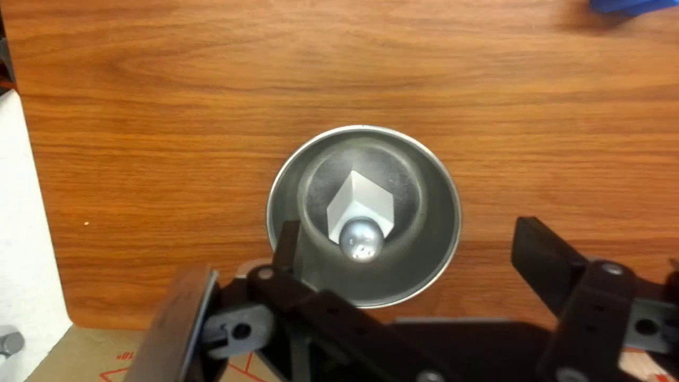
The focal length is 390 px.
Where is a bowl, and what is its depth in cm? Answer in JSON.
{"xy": [436, 233], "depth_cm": 25.6}
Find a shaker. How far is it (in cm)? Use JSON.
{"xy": [371, 197], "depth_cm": 26.5}
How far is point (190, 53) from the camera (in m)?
0.27
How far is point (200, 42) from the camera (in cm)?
26.4
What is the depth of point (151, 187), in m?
0.30
